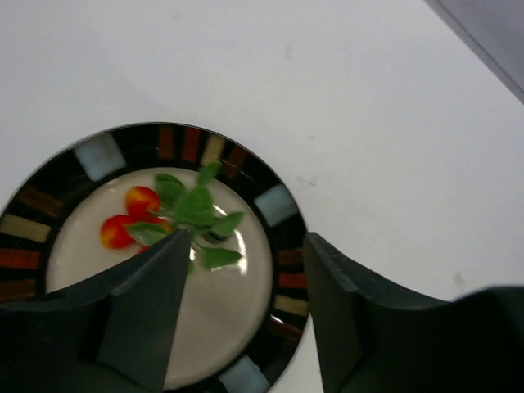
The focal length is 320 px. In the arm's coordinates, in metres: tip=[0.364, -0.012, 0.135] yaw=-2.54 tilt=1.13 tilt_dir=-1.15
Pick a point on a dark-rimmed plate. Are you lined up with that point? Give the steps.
Dark-rimmed plate: at (274, 205)
Where the gripper would land if lowered vertically: (204, 251)
Error right in the image ≈ 0.054 m
Error up in the image ≈ 0.038 m
Image right, in the arm's axes = (cos(yaw), sin(yaw)) = (cos(-2.54), sin(-2.54)) = (-0.824, -0.566)
Image up, in the arm's axes = (-sin(yaw), cos(yaw)) = (0.566, -0.824)
Move = error right · image right + error up · image up = 0.054 · (-0.824, -0.566) + 0.038 · (0.566, -0.824) = (-0.023, -0.062) m
New position = tip + move = (0.364, -0.012) + (-0.023, -0.062) = (0.341, -0.074) m
Distance to move = √((-0.023)² + (-0.062)²) = 0.066 m
Lined up (within 0.02 m)? 0.066 ≥ 0.02, so no
